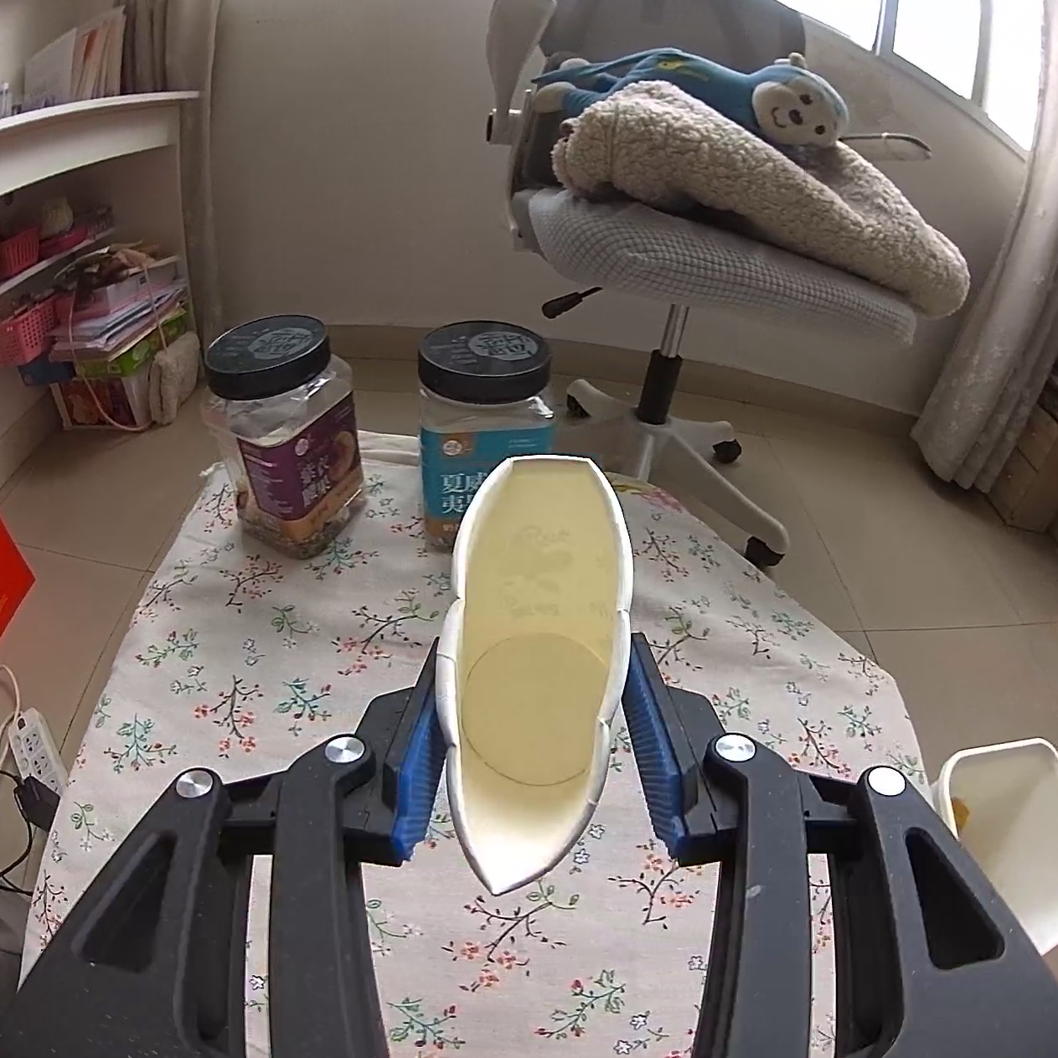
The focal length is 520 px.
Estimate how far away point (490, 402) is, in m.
0.320
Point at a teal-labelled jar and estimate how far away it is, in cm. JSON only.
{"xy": [479, 423], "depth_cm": 32.8}
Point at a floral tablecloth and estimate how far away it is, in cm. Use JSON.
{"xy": [257, 683], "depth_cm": 29.7}
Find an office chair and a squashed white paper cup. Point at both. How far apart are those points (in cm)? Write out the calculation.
Office chair: pixel (718, 247), depth: about 38.5 cm
Squashed white paper cup: pixel (538, 641), depth: about 10.9 cm
Gap in the image plane: about 30.9 cm
Depth gap = 38.5 - 10.9 = 27.6 cm
Total distance = sqrt(gap in the image plane^2 + depth gap^2) = sqrt(30.9^2 + 27.6^2) = 41.4 cm
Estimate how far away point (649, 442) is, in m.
0.779
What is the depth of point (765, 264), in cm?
38.9
